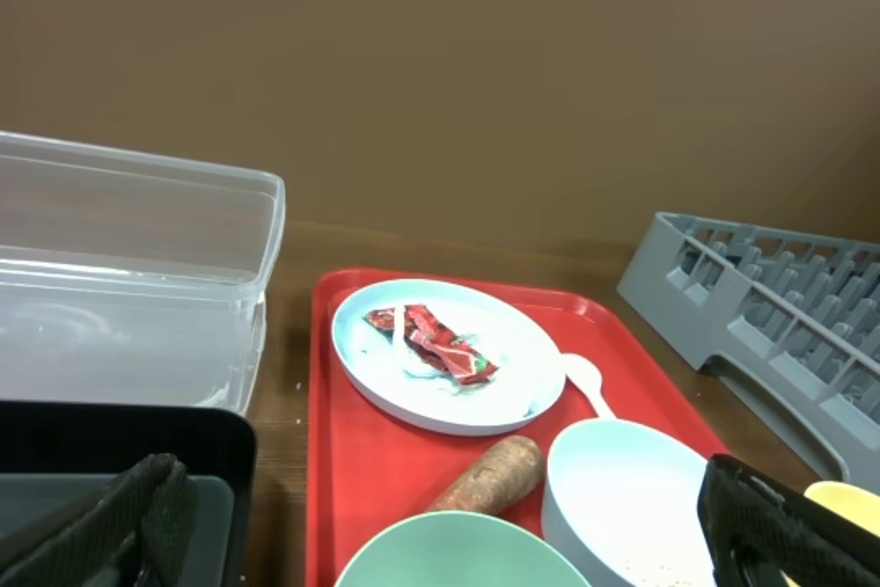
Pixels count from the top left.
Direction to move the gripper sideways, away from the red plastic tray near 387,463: right.
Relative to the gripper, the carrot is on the right.
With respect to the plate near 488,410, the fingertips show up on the left side of the frame.
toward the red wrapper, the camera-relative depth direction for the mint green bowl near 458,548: farther
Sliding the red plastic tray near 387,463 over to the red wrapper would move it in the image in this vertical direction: up.
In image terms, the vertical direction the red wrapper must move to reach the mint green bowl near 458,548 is down.
